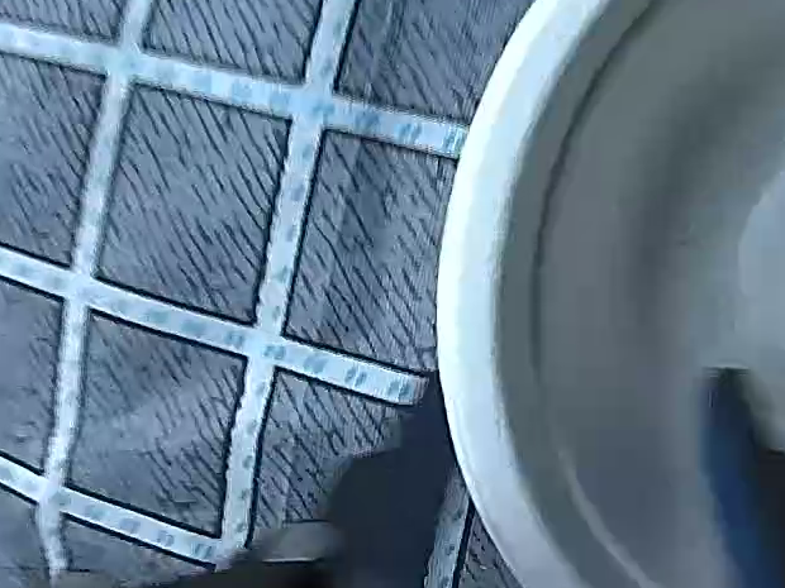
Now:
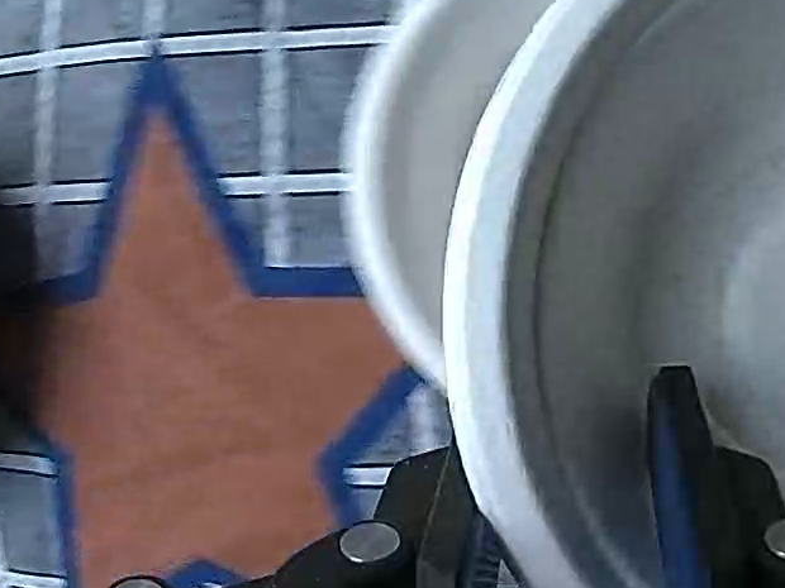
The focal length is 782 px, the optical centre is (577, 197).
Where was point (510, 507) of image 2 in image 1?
moved
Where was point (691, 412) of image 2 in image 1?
on the gripper
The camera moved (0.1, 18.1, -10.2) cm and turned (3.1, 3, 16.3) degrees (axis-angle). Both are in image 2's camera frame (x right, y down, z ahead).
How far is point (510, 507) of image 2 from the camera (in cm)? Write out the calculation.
Same point in image 1: it moved, so can't triangulate
Estimated depth ≈ 8.5 cm
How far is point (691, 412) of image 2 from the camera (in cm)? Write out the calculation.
Same point in image 1: it moves with the camera, so can't triangulate
Estimated depth ≈ 10.0 cm
